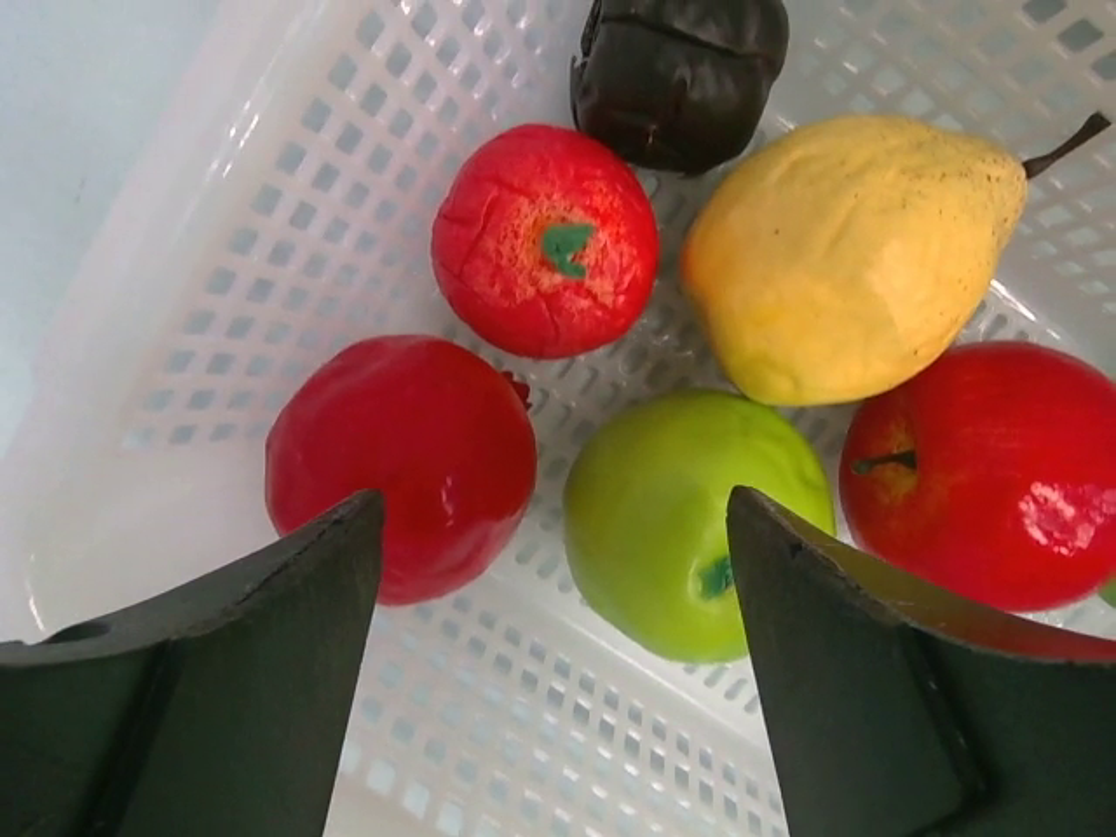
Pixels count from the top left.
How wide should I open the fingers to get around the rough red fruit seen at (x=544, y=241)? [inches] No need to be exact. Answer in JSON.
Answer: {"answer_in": 2}
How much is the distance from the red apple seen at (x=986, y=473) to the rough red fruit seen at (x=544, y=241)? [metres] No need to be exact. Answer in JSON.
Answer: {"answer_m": 0.13}
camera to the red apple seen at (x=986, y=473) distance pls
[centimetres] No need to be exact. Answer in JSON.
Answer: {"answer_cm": 17}
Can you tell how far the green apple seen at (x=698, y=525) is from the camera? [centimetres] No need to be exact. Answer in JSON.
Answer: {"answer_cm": 17}
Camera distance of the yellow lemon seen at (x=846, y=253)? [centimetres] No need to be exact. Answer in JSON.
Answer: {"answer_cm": 16}
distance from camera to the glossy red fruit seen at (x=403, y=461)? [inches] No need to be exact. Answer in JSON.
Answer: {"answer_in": 7}
